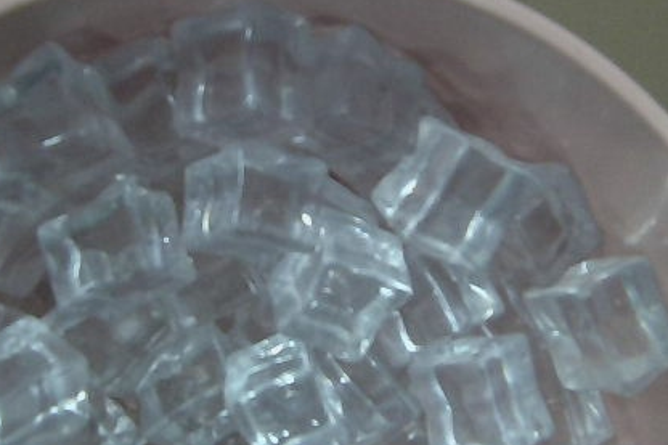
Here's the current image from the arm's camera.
breadth of the ice seen at (x=607, y=330) (m) = 0.026
lens-to-ice seen at (x=607, y=330) distance (m) = 0.160
